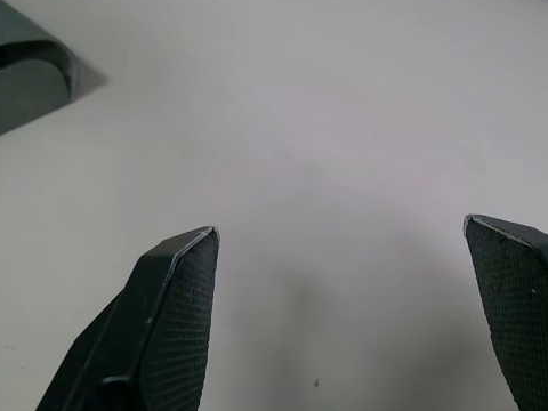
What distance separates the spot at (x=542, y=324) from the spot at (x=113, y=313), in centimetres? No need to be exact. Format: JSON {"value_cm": 7}
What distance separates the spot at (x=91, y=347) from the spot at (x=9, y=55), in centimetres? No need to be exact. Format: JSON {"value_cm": 18}
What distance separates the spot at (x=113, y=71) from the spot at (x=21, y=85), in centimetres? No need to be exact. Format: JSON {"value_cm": 5}
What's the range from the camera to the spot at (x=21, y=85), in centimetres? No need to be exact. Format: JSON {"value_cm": 20}
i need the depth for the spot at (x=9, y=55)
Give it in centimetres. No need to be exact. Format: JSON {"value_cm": 19}
